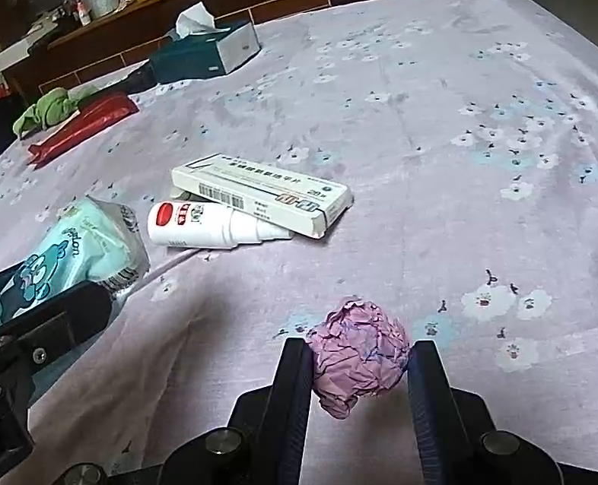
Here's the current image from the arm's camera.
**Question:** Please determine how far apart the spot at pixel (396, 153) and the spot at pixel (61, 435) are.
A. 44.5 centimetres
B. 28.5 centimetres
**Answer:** B

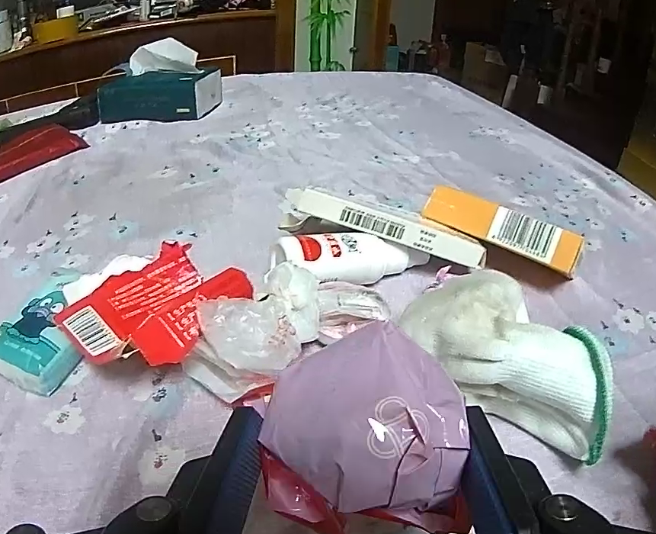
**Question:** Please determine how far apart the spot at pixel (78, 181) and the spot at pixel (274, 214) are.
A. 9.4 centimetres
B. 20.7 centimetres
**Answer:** B

